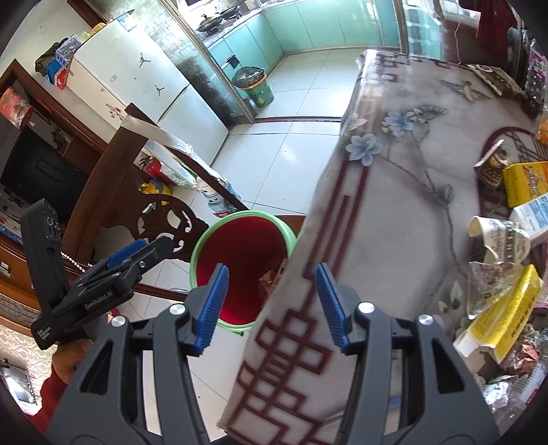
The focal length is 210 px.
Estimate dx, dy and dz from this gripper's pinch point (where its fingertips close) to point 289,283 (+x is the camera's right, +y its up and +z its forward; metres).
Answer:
(0.020, -0.052, 0.134)

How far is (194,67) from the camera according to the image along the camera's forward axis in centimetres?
128.3

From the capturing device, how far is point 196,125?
1.459m

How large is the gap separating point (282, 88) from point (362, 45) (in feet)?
3.777

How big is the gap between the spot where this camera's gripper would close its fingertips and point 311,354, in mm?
159

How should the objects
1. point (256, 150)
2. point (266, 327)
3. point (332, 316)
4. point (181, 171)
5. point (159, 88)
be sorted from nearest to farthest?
point (332, 316)
point (266, 327)
point (181, 171)
point (159, 88)
point (256, 150)

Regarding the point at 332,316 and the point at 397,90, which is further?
the point at 397,90

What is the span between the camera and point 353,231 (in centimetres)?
25.4

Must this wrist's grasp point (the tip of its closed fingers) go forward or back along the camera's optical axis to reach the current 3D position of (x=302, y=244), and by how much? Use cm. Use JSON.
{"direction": "forward", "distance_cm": 15.1}

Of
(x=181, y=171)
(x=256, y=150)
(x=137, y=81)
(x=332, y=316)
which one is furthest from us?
(x=256, y=150)

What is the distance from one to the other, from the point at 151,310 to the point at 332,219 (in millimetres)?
1621

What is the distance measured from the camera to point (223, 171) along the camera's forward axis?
1581mm

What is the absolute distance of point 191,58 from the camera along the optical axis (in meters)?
1.185

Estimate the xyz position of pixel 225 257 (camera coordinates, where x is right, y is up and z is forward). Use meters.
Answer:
(-0.118, -0.107, 0.504)

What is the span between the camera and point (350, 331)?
0.068 m

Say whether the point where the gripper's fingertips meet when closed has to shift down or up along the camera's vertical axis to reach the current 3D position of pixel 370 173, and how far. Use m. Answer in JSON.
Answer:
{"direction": "up", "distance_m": 0.096}

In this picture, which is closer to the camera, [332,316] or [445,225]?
[332,316]

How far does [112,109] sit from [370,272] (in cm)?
168.3

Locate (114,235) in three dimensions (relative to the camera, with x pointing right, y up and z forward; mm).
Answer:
(-1913, -253, 2006)

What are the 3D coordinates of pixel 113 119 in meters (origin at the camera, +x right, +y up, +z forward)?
(-1.239, 0.735, 1.159)

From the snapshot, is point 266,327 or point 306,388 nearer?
point 306,388

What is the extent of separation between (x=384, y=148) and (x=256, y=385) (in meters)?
0.388

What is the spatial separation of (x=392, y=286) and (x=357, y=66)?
213.0cm

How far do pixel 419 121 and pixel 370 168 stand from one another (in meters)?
0.147

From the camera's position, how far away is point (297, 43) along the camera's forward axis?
1967mm

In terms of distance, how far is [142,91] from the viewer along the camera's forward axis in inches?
39.45

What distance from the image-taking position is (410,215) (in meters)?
0.229
